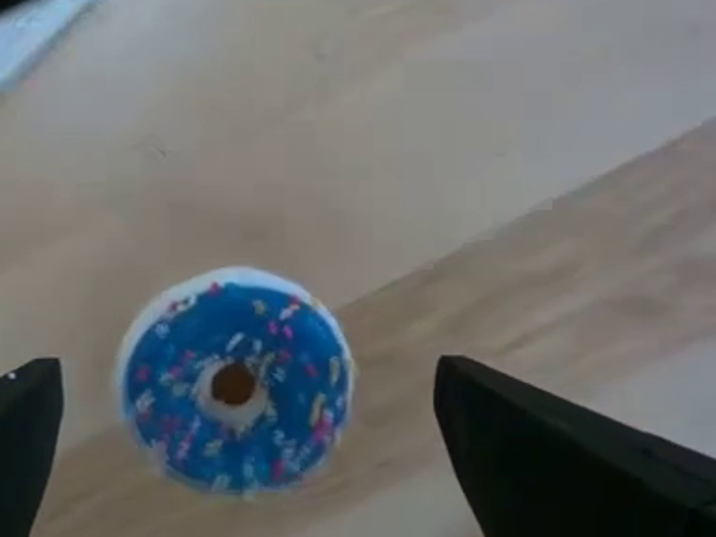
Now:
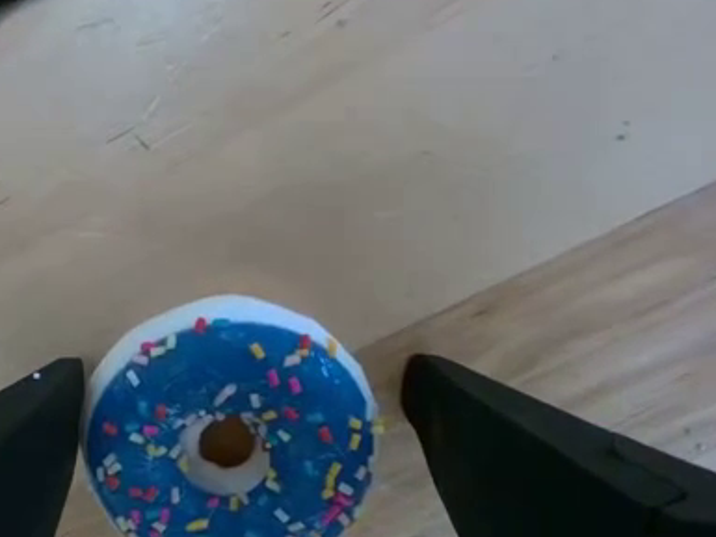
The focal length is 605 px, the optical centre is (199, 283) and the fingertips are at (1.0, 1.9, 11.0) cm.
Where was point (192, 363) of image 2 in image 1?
[209, 317]
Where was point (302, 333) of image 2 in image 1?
[292, 294]
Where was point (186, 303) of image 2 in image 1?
[200, 274]
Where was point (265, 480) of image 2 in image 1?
[265, 409]
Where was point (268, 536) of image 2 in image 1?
[269, 451]
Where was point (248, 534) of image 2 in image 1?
[253, 449]
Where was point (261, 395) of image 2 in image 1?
[262, 340]
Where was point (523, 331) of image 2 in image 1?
[459, 296]
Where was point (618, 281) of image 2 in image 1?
[527, 258]
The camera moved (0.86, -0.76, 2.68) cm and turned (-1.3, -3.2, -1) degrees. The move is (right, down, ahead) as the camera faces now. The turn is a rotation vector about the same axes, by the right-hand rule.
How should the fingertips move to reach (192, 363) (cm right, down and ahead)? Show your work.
Match in image 1: (209, 317)
Lens distortion: small
With the camera's turn undone = (209, 317) rotated by (1.3, 3.2, 1) degrees = (242, 304)
Shift in y = 304 − 363 = -59 px
Pixels from centre = 304 − 283 = 21 px
Depth = (focal length × move down − pixels from centre × move ahead) ÷ shift = (605 × (-0.76) − 21 × 2.68) ÷ (-59) = (-459.8 − 56.28) ÷ (-59) = -516.08 ÷ (-59) = 8.7 cm
Right of the camera = (x − centre x) × depth ÷ focal length = (192 − 199) × 8.7 ÷ 605 = -0.1 cm
Down from the camera = (y − centre y) × depth ÷ focal length = (363 − 283) × 8.7 ÷ 605 = 1.2 cm
From the fingertips = (right, down, depth) − fingertips = (-0.1, 1.2, 8.7) − (1.0, 1.9, 11.0) = (-1.1, -0.7, -2.3) cm
If I closed now, would that point be between the fingertips? maybe
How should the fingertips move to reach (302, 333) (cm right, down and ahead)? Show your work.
Match in image 1: (292, 294)
Lens distortion: small
With the camera's turn undone = (292, 294) rotated by (1.3, 3.2, 1) degrees = (327, 282)
Shift in y = 282 − 333 = -51 px
Pixels from centre = 282 − 283 = -1 px
Depth = (focal length × move down − pixels from centre × move ahead) ÷ shift = (605 × (-0.76) − (-1) × 2.68) ÷ (-51) = (-459.8 − (-2.68)) ÷ (-51) = -457.12 ÷ (-51) = 9.0 cm
Right of the camera = (x − centre x) × depth ÷ focal length = (302 − 199) × 9.0 ÷ 605 = 1.5 cm
Down from the camera = (y − centre y) × depth ÷ focal length = (333 − 283) × 9.0 ÷ 605 = 0.7 cm
From the fingertips = (right, down, depth) − fingertips = (1.5, 0.7, 9.0) − (1.0, 1.9, 11.0) = (0.5, -1.2, -2.0) cm
If I closed now, would that point be between the fingertips? maybe
